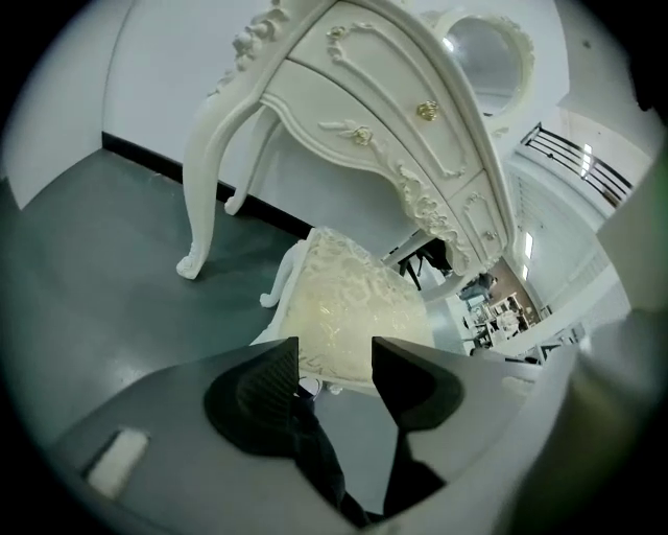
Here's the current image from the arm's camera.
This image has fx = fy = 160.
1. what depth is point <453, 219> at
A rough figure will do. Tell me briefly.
It's 0.34 metres away.
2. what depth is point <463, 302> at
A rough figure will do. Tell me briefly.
It's 3.96 metres away.
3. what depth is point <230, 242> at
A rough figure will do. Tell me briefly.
It's 0.59 metres away.
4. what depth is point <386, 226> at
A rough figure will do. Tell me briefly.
It's 0.88 metres away.
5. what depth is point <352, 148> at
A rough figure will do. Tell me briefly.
It's 0.21 metres away.
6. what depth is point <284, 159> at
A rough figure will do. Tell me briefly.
It's 0.57 metres away.
